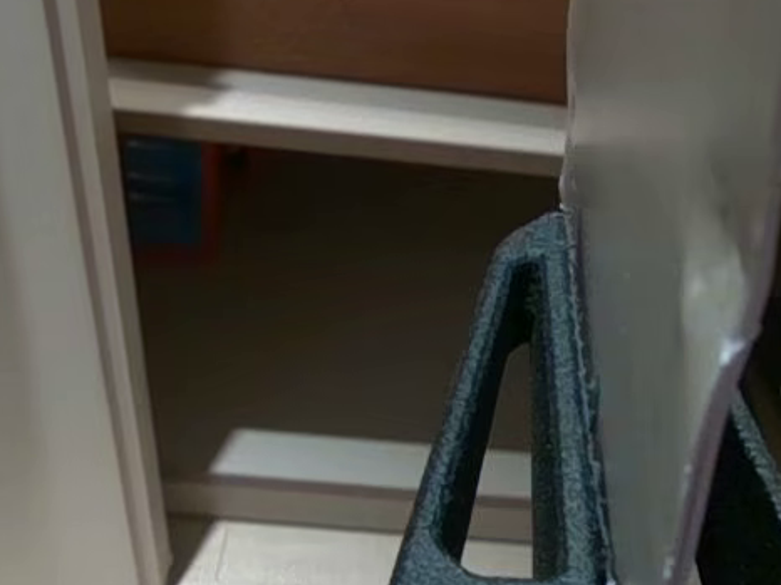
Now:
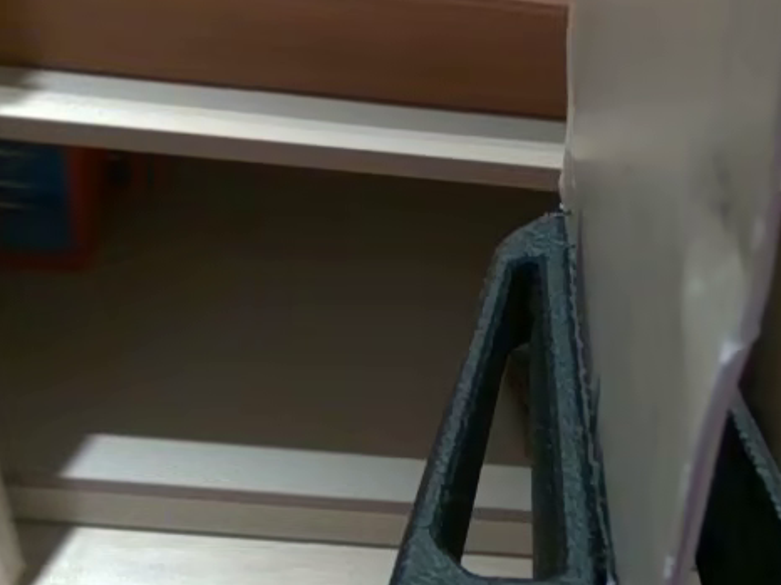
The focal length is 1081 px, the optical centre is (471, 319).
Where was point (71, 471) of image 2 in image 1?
[218, 467]
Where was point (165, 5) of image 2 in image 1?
[360, 9]
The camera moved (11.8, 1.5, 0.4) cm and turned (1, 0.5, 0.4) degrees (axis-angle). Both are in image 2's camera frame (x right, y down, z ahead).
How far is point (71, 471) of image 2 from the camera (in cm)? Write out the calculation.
In image 1: (218, 467)
Lens distortion: small
Without the rotation = (218, 467) rotated by (-1, -0.5, -0.4) degrees = (208, 488)
Shift in x = 208 - 71 = 137 px
Pixels from centre = 208 - 471 = -263 px
Depth = (focal length * move right - pixels from centre * move ahead) / shift = (1081 * 11.8 - (-263) * 0.4) / 137 = (12755.8 - (-105.2)) / 137 = 12861 / 137 = 93.9 cm
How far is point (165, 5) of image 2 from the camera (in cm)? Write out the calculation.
In image 1: (360, 9)
Lens distortion: small
Without the rotation = (360, 9) rotated by (-1, -0.5, -0.4) degrees = (349, 30)
Shift in x = 349 - 165 = 184 px
Pixels from centre = 349 - 471 = -122 px
Depth = (focal length * move right - pixels from centre * move ahead) / shift = (1081 * 11.8 - (-122) * 0.4) / 184 = (12755.8 - (-48.8)) / 184 = 12804.6 / 184 = 69.6 cm
